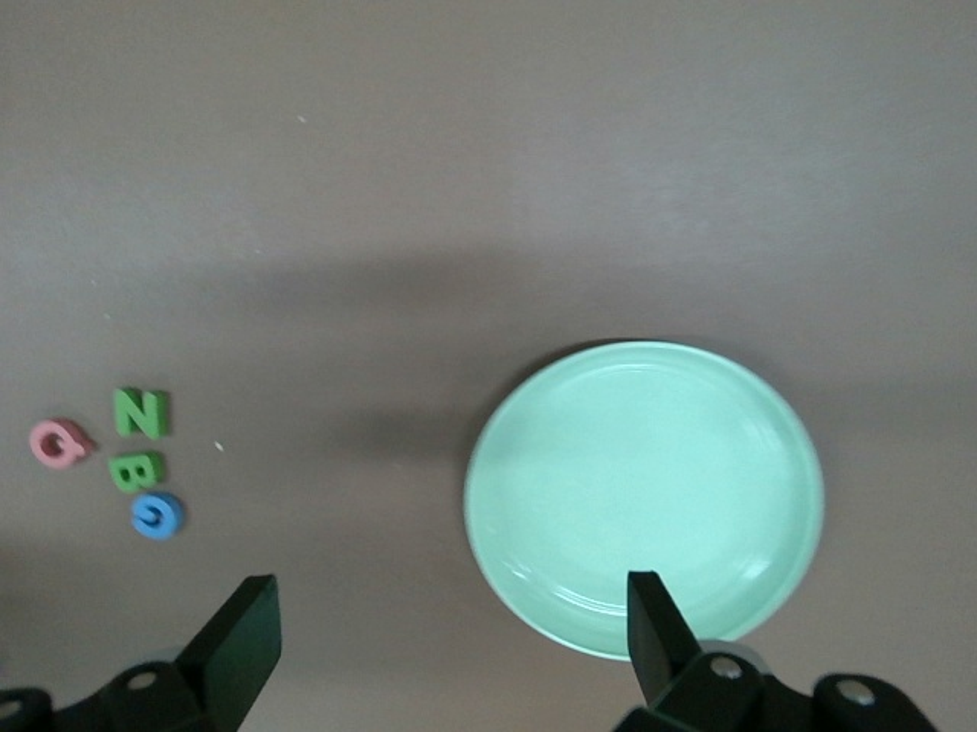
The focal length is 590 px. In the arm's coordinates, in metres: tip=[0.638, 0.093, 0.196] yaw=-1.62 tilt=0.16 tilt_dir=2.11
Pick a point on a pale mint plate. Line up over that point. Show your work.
Pale mint plate: at (646, 453)
Spot straight below the gripper: (510, 410)
Gap right in the image ~ 0.079 m
Gap up in the image ~ -0.030 m
Image right, in the arm's axes = (cos(yaw), sin(yaw)) = (cos(-1.62), sin(-1.62)) = (-0.049, -0.999)
Image up, in the arm's axes = (-sin(yaw), cos(yaw)) = (0.999, -0.049)
Move = gap right * image right + gap up * image up = 0.079 * (-0.049, -0.999) + (-0.030) * (0.999, -0.049) = (-0.034, -0.077) m
Target = tip + move = (0.638, 0.093) + (-0.034, -0.077) = (0.604, 0.016) m
Distance to move = sqrt((-0.034)**2 + (-0.077)**2) = 0.084 m
Lined up before the move (within 0.02 m)? 0.084 >= 0.02, so no
